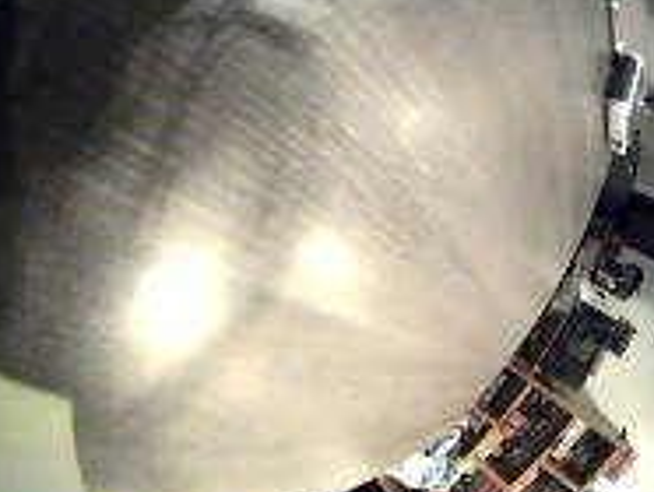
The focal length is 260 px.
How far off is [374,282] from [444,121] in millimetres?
84

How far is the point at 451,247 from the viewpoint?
148mm

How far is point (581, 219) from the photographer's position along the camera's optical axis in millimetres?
345

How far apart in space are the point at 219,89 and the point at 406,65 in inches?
2.71

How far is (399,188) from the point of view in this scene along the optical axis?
10.9 cm

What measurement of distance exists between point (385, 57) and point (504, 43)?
0.091m

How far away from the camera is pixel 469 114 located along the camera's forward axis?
11.1cm

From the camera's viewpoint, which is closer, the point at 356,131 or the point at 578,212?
the point at 356,131

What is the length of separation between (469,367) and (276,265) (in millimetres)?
301

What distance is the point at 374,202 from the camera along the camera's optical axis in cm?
10.6

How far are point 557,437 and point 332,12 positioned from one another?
2.131 metres

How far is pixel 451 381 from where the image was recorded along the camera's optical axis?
0.266m

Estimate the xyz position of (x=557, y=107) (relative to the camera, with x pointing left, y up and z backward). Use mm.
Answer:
(-191, 119, -154)

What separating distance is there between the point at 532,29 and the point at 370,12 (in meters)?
0.137

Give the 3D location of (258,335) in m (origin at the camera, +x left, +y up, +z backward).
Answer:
(0.029, -0.037, -0.107)

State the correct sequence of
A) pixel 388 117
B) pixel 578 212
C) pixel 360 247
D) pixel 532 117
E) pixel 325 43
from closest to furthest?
pixel 325 43
pixel 388 117
pixel 360 247
pixel 532 117
pixel 578 212

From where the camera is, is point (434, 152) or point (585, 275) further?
point (585, 275)

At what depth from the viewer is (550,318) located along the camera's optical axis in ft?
4.962

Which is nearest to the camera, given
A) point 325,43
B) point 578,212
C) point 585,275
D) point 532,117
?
point 325,43

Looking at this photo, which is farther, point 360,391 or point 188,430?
point 360,391

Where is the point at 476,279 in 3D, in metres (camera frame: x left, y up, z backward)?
(-0.114, -0.026, -0.183)

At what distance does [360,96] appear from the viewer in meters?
0.084

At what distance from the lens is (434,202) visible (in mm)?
124
